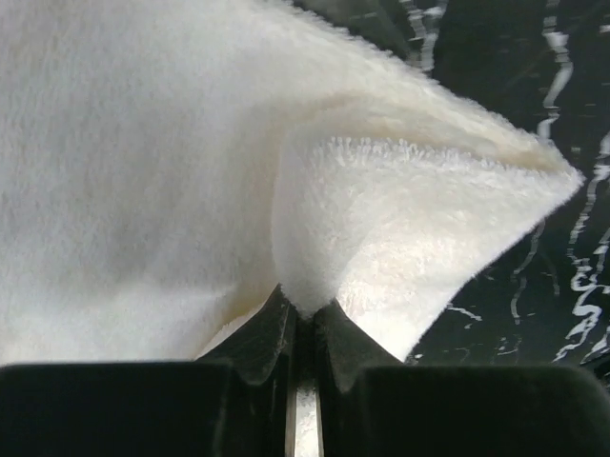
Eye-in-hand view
Measured from the camera, the closer of pixel (570,328) and pixel (50,276) is pixel (50,276).
The range from the camera to pixel (294,160) is 12.3 cm.
Of pixel (249,250) and pixel (513,265), the lower depth value goes to pixel (249,250).
Of pixel (246,217) and pixel (452,356), the one farther from the camera is pixel (452,356).
